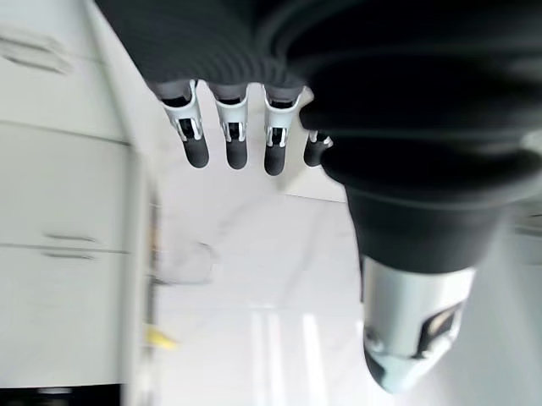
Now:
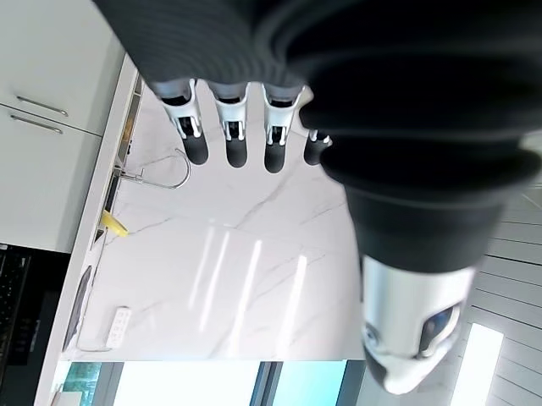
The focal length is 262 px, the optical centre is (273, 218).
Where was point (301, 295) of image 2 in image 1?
hidden
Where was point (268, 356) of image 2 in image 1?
out of view
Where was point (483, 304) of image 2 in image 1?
out of view
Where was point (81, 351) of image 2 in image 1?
out of view
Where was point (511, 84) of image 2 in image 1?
on the gripper
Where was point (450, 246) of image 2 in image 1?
on the gripper
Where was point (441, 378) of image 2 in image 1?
out of view
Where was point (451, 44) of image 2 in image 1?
on the gripper
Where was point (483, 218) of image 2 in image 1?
on the gripper
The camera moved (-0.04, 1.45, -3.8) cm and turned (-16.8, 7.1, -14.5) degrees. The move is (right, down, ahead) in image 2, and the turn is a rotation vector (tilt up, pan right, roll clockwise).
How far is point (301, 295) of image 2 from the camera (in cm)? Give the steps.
In image 1: hidden, so can't triangulate
Estimated depth: about 170.8 cm
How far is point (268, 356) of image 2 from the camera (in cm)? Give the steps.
In image 1: out of view, so can't triangulate
Estimated depth: about 165.6 cm
